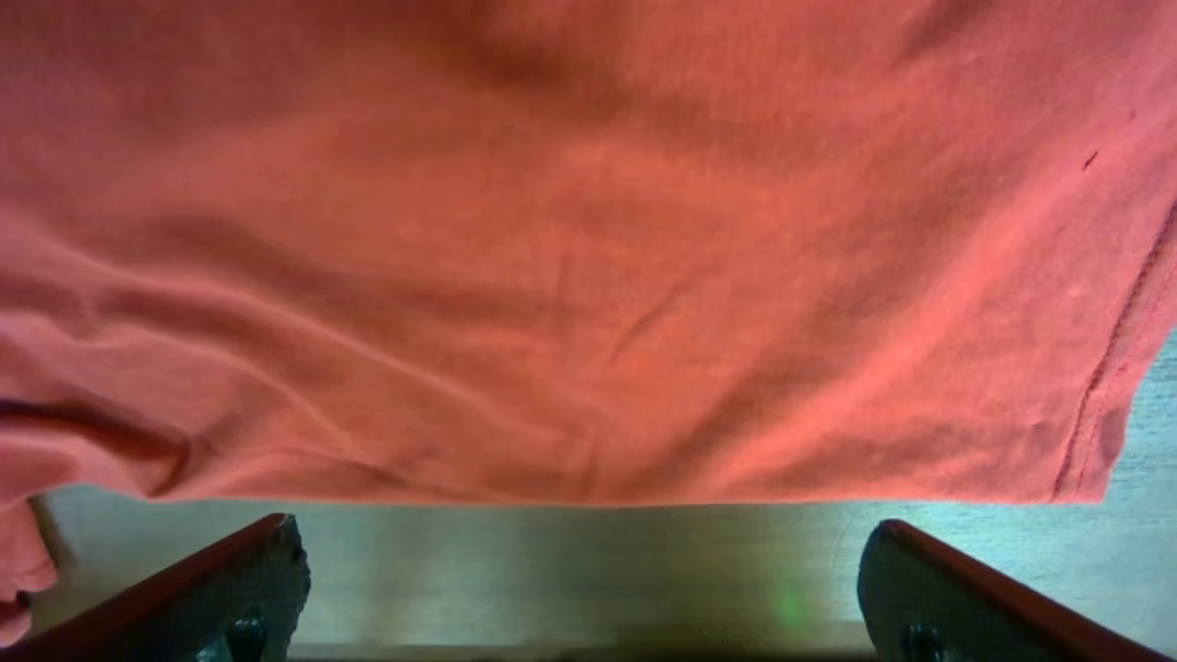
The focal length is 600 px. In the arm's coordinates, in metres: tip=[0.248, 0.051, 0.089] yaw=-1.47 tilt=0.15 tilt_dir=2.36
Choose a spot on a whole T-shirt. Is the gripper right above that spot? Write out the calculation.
Whole T-shirt: pixel (545, 251)
Where the gripper would land: (623, 281)
Gap right in the picture: about -0.023 m
Gap up in the picture: about 0.008 m
Picture right, in the arm's axes = (cos(yaw), sin(yaw)) = (cos(-1.47), sin(-1.47)) = (0.101, -0.995)
Picture up, in the arm's axes = (-sin(yaw), cos(yaw)) = (0.995, 0.101)
Move = gap right * picture right + gap up * picture up = -0.023 * (0.101, -0.995) + 0.008 * (0.995, 0.101) = (0.006, 0.024) m
Target = tip + move = (0.248, 0.051) + (0.006, 0.024) = (0.254, 0.075) m
Length of the move = sqrt(0.006^2 + 0.024^2) = 0.025 m
Lined up (within 0.02 m)? 0.025 >= 0.02, so no
